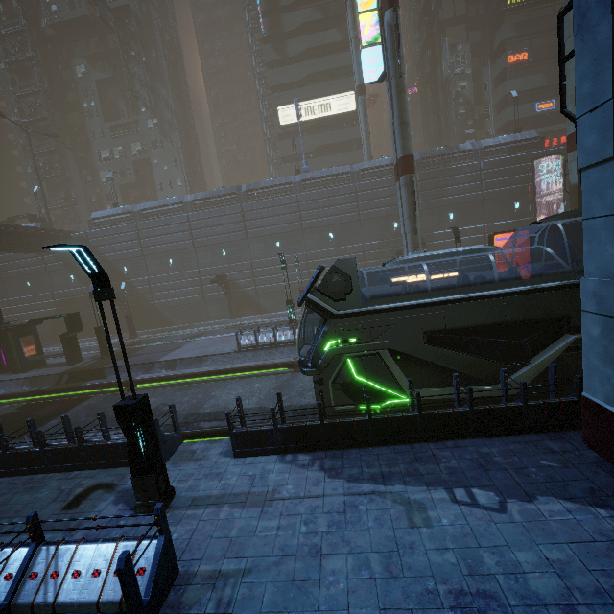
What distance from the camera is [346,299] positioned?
28.7 ft

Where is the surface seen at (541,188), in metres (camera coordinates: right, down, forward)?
(22.53, -11.38, 29.48)

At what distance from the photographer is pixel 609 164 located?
16.9 feet

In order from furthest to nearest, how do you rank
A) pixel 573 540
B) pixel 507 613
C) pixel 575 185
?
pixel 575 185, pixel 573 540, pixel 507 613

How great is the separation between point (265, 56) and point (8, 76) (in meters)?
40.3

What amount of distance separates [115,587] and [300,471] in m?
3.76

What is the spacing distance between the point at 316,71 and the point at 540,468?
48358 mm

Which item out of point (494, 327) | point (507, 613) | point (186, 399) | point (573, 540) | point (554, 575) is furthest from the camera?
point (186, 399)

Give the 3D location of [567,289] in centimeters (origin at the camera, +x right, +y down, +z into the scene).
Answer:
(683, -47, 805)

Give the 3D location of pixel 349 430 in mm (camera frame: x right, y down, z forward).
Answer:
(1072, 3095, 7707)

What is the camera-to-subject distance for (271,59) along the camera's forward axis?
4050 centimetres

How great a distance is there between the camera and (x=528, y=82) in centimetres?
3656

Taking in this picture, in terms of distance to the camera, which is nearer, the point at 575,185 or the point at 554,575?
the point at 554,575

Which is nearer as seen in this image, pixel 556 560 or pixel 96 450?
pixel 556 560

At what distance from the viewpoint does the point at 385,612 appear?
411 centimetres

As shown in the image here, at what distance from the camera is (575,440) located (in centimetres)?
681

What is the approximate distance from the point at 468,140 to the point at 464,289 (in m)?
40.5

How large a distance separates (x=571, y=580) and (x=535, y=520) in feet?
3.20

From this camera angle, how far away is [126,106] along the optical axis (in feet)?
155

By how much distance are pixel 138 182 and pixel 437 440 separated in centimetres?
5498

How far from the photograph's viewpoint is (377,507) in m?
5.84

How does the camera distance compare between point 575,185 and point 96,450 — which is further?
point 575,185

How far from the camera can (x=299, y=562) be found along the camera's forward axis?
498 centimetres
